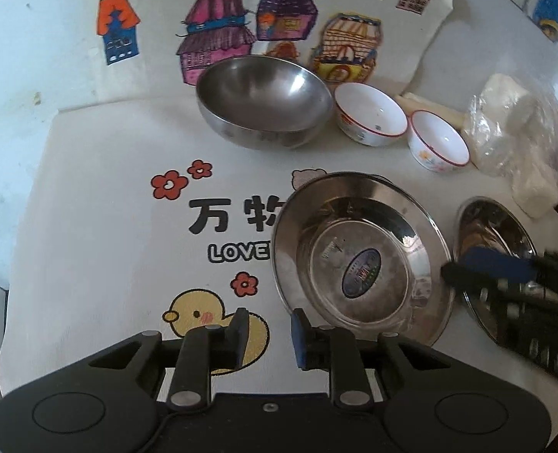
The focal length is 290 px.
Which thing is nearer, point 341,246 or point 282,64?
point 341,246

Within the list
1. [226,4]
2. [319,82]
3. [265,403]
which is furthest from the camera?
[319,82]

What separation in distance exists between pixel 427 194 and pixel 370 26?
200 millimetres

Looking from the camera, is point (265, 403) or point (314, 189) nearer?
point (265, 403)

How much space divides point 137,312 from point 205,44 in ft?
0.852

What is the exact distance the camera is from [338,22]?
245 mm

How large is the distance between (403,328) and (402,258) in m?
0.057

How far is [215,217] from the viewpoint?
8.91 inches

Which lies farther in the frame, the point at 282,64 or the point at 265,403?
the point at 282,64

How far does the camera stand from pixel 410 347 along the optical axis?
80 mm

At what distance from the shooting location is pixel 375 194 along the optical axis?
0.221 meters

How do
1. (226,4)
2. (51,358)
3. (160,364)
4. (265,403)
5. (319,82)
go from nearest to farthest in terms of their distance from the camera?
(265,403) → (160,364) → (51,358) → (226,4) → (319,82)

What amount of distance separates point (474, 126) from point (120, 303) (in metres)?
0.442

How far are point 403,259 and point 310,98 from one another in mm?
176

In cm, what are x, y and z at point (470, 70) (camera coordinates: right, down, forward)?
(27.7, -23.1, 30.1)

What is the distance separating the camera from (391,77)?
1.031ft

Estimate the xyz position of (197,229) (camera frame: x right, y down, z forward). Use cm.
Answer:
(-6.3, 0.2, 21.8)

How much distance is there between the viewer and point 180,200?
0.228m

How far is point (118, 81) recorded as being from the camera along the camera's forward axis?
253 millimetres

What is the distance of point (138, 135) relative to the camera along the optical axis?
0.253m

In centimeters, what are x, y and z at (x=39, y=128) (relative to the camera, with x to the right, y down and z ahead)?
(-30.4, -13.4, 25.6)

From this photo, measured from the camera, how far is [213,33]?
23.7cm

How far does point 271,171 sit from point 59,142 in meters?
0.233
